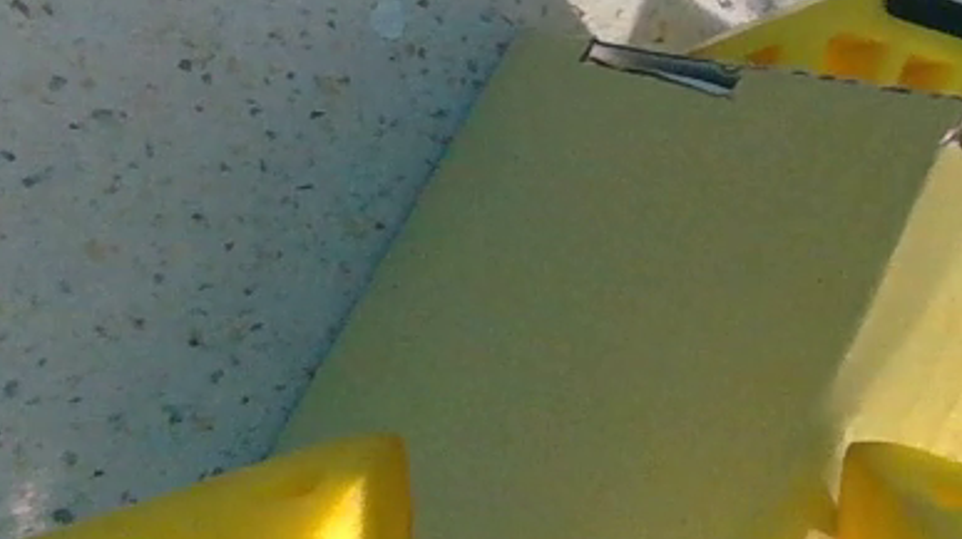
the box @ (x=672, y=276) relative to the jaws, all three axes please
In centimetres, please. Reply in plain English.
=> Reaching the box means the fingers travel 0.6 cm right, 0.1 cm up and 3.5 cm forward.
